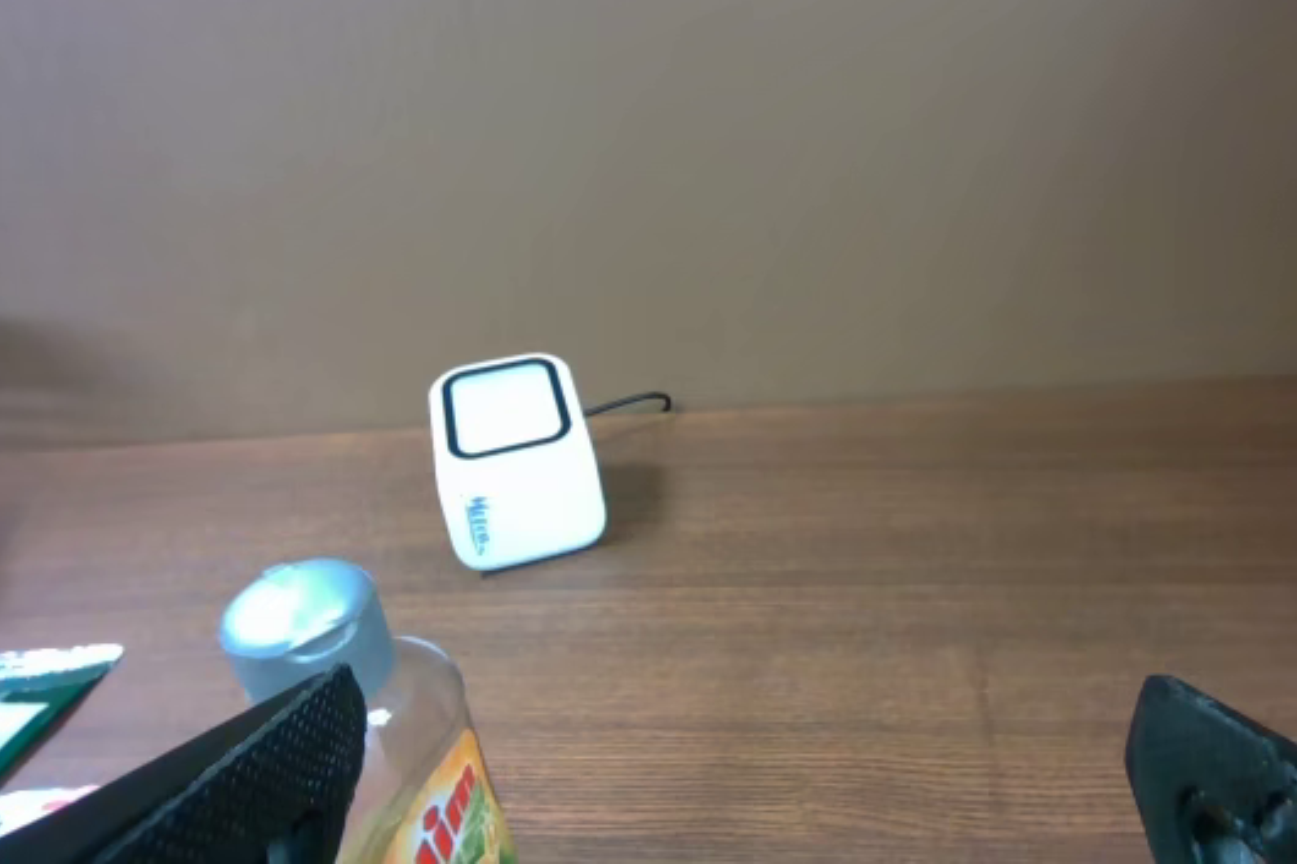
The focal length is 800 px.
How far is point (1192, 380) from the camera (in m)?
0.596
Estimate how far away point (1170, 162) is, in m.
0.525
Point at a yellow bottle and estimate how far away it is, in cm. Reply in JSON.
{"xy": [304, 622], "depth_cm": 16.7}
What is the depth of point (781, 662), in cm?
37.2
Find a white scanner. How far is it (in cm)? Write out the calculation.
Location: (517, 471)
Edges: (437, 477), (590, 443)
Apparent size = √((590 - 437)² + (477 - 443)²) = 157 px
Real size ≈ 8.7 cm
Distance = focal length × real size / apparent size = 800 × 8.7 / 157 = 44.3 cm
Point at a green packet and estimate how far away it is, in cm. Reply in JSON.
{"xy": [33, 681], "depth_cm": 40.2}
